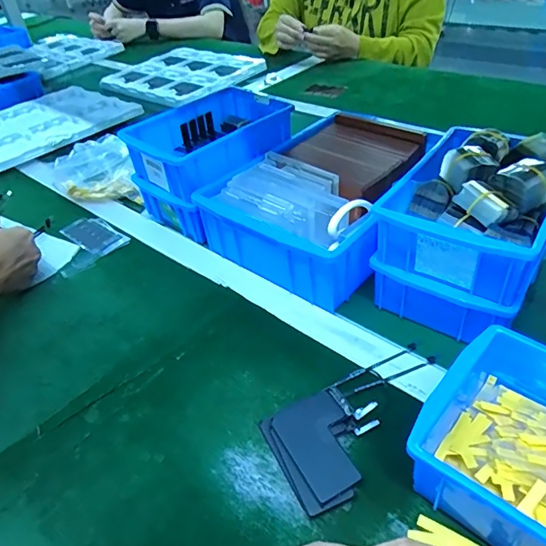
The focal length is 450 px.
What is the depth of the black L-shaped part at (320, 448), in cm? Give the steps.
Edges: (269, 447), (434, 360)
True span ≈ 15.2 cm
Span in pixels = √((434 − 269)² + (447 − 360)²) = 187 px
Distance = focal length × true span ÷ span in pixels = 450 × 15.2 ÷ 187 = 36.6 cm
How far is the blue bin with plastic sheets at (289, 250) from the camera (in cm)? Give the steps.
Edges: (193, 201), (336, 118)
True span ≈ 20.2 cm
Span in pixels = √((336 − 193)² + (201 − 118)²) = 165 px
Distance = focal length × true span ÷ span in pixels = 450 × 20.2 ÷ 165 = 55.1 cm
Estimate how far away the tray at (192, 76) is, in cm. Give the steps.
Edges: (100, 85), (265, 62)
True span ≈ 41.2 cm
Span in pixels = √((265 − 100)² + (85 − 62)²) = 167 px
Distance = focal length × true span ÷ span in pixels = 450 × 41.2 ÷ 167 = 111.0 cm
